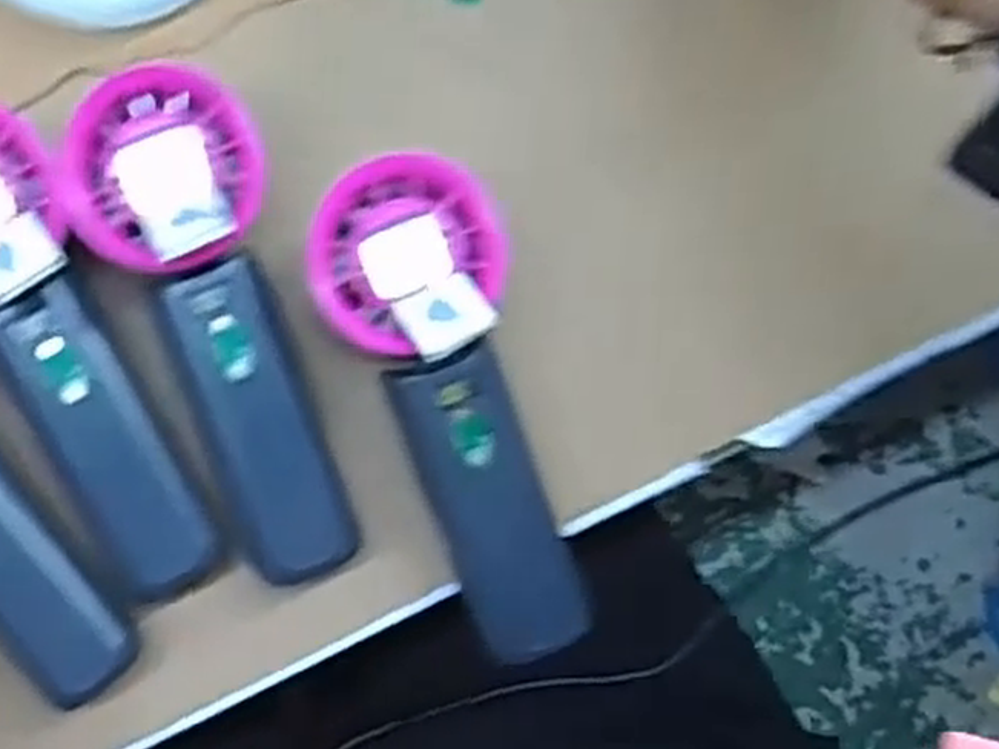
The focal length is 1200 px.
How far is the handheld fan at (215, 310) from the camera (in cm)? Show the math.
Edge pixels: (138, 67), (269, 584)
Physical size ≈ 15.9 cm
Size in the image = √((269 − 138)² + (584 − 67)²) = 533 px
Distance = focal length × physical size ÷ size in the image = 1200 × 15.9 ÷ 533 = 35.8 cm
